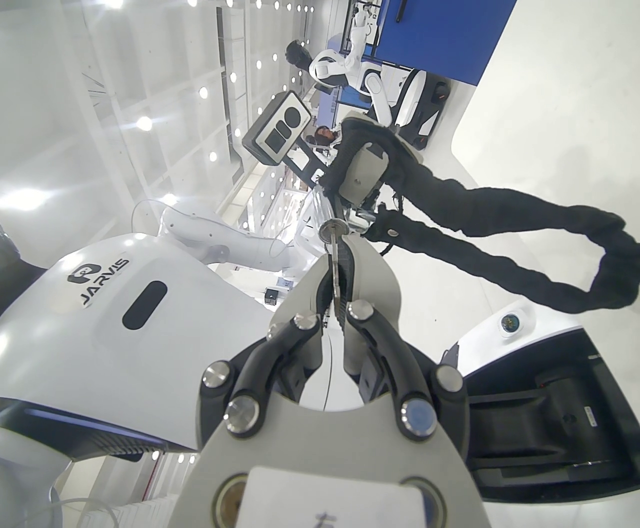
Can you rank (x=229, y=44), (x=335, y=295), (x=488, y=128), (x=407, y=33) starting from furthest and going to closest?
(x=229, y=44) → (x=407, y=33) → (x=488, y=128) → (x=335, y=295)

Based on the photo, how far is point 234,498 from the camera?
0.140ft

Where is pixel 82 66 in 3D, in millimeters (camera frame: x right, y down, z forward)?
(-2697, -2031, 2299)

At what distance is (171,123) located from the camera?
361.4 cm

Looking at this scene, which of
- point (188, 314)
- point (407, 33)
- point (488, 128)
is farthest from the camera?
point (407, 33)

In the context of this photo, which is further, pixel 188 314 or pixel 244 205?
pixel 244 205

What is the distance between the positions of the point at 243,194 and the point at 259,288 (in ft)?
7.471

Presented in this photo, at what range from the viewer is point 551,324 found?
0.516 metres

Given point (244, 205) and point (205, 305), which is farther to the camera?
point (244, 205)

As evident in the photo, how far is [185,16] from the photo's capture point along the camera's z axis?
3.250m

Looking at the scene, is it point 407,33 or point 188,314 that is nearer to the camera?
point 188,314

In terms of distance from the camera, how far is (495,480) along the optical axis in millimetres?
588

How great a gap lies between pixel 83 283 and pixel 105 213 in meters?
3.807

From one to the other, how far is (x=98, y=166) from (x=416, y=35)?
3676 mm

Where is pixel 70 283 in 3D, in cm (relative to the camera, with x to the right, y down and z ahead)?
(-30.4, 3.8, 25.9)

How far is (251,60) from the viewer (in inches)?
187.52

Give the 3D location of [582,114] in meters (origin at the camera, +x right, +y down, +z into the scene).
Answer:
(0.311, -0.167, 0.269)

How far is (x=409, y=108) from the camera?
179.7 centimetres

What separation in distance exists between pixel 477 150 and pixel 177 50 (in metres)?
4.727

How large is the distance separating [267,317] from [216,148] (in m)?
5.254

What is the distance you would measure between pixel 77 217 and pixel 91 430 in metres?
3.708

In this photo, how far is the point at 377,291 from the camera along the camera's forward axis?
10.1 centimetres

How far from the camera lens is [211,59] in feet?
13.025
